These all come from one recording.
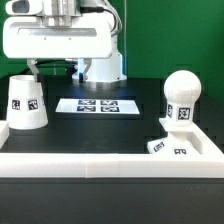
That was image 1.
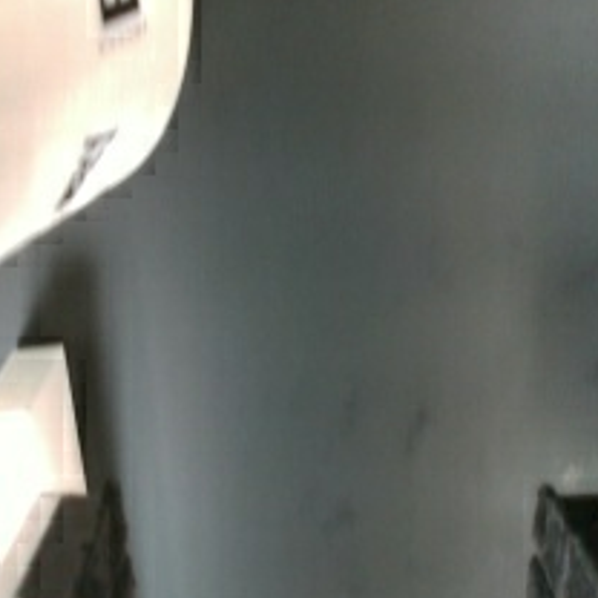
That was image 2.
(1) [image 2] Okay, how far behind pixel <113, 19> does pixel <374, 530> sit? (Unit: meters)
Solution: approx. 0.099 m
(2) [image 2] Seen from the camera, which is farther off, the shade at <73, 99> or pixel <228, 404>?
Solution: pixel <228, 404>
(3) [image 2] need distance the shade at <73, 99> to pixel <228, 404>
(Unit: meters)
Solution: approx. 0.107 m
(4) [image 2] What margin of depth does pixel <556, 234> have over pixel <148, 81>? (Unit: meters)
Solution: approx. 0.044 m
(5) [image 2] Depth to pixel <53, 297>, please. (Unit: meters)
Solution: approx. 0.181 m
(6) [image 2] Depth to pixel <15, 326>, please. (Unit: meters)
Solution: approx. 0.184 m
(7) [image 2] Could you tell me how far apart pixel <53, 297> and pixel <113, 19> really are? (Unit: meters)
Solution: approx. 0.094 m
